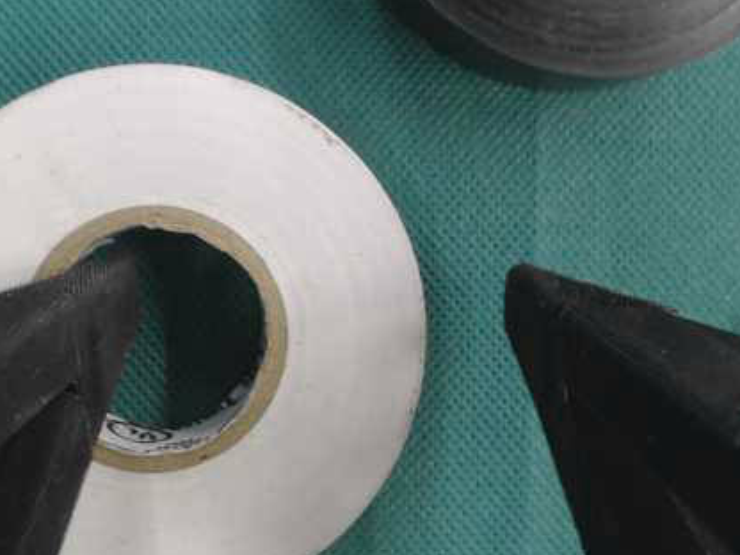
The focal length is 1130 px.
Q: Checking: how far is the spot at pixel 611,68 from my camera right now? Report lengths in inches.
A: It's 6.3 inches away.
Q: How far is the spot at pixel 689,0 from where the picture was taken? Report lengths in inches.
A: About 6.3 inches from the camera.
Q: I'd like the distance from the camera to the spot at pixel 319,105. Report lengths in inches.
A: Its depth is about 6.8 inches.
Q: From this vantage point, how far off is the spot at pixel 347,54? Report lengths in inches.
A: Approximately 6.8 inches.
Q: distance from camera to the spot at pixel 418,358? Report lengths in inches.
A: About 6.2 inches from the camera.
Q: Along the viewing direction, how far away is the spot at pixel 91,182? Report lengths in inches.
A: Roughly 5.9 inches.
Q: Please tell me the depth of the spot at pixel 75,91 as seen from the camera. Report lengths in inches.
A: Maybe 5.9 inches.
